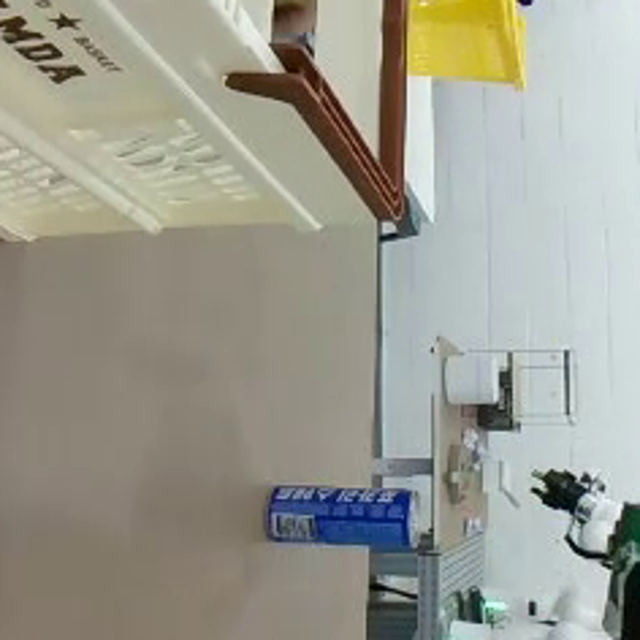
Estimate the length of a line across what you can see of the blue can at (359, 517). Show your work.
True size ≈ 12.8 cm
Endpoints: (267, 514), (413, 519)
Size in pixels = √((413 − 267)² + (519 − 514)²) = 146 px
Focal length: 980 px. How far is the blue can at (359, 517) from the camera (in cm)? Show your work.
Distance = focal length × true size / size in pixels = 980 × 12.8 / 146 = 85.9 cm
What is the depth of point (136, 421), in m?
0.628
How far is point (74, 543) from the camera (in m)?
0.551
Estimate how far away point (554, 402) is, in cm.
309.6
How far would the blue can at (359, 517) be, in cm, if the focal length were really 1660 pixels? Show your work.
Distance = focal length × true size / size in pixels = 1660 × 12.8 / 146 = 145.5 cm
